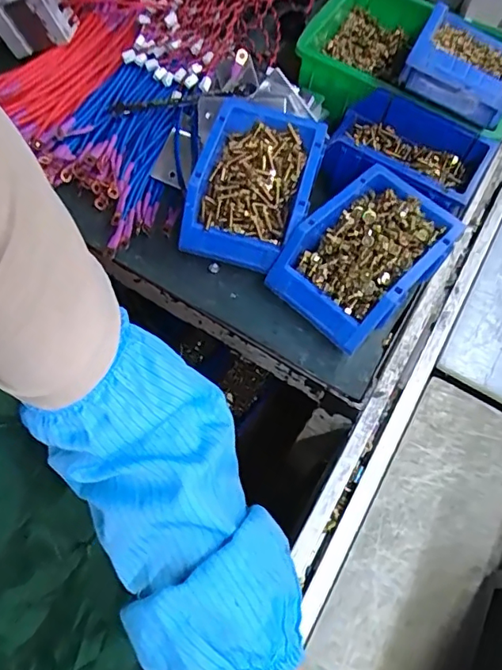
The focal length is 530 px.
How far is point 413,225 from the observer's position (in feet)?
1.56

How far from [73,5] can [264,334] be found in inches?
16.97

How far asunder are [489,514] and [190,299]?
1.062ft

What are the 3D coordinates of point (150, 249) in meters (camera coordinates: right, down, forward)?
(-0.099, -0.084, 0.514)

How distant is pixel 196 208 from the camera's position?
0.49 m

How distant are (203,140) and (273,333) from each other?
0.23 meters

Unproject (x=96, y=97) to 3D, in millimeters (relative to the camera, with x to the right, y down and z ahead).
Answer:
(-169, -261, 576)

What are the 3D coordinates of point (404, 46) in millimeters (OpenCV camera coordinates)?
(185, -349, 637)

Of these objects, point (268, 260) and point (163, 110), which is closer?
point (268, 260)

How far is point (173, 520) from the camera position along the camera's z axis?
0.30m

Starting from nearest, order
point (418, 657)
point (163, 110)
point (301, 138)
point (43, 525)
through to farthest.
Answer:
point (418, 657) → point (43, 525) → point (301, 138) → point (163, 110)

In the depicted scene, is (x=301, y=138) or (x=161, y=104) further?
(x=161, y=104)

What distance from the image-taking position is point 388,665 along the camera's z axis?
392 mm

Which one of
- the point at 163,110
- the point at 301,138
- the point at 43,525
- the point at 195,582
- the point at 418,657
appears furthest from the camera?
the point at 163,110

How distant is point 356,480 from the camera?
462 mm

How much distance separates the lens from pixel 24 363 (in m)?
0.26

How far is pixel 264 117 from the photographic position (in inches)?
20.29

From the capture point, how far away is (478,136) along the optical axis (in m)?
0.53

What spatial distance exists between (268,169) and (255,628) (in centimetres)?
37.7

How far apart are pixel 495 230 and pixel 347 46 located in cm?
28.7

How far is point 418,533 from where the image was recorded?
44.0cm

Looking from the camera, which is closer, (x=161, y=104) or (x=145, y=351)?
(x=145, y=351)

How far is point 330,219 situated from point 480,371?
0.21 metres
